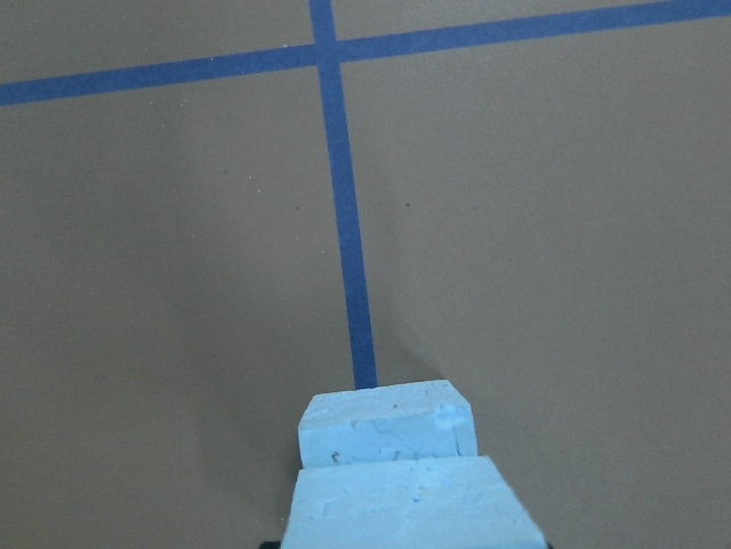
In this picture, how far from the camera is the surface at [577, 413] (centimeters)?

22.9 cm

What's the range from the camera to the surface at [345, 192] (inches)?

9.1 in

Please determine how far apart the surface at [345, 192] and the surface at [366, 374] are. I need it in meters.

0.080 m

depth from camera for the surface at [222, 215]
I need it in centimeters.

23.2 cm

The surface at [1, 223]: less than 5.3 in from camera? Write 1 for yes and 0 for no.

0

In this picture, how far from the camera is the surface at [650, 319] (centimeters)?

23.1 cm

